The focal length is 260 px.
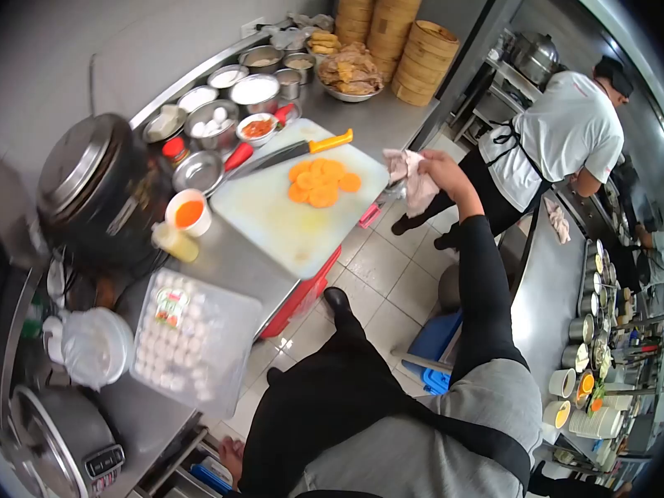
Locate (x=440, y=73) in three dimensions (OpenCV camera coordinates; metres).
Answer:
(0.375, -0.591, 0.659)

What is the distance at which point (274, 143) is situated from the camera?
0.678 m

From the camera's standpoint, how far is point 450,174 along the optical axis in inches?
15.89

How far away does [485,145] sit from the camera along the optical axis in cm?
78.3

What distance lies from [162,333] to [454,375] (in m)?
0.604

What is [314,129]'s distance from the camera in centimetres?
70.2

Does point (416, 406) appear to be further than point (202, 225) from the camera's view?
No

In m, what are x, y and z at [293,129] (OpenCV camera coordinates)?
(-0.109, -0.353, 0.696)

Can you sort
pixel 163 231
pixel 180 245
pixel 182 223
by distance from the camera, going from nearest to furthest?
pixel 163 231
pixel 180 245
pixel 182 223

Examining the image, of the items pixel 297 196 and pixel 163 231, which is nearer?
pixel 163 231

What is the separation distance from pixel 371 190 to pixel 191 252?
0.491 meters

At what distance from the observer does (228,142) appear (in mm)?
665

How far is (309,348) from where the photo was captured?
54.08 inches

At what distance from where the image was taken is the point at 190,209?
59.3 cm

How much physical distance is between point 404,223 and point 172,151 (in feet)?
4.189

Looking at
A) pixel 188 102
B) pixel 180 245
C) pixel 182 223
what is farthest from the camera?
pixel 188 102

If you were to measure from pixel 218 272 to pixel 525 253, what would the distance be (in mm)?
1001

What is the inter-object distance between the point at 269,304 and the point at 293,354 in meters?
0.893

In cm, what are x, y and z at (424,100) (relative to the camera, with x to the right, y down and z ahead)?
(36.0, -56.4, 81.1)

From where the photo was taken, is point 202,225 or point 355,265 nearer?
point 202,225

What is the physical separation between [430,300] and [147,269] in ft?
4.830

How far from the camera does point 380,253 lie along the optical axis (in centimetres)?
154.8

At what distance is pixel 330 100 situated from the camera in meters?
0.856
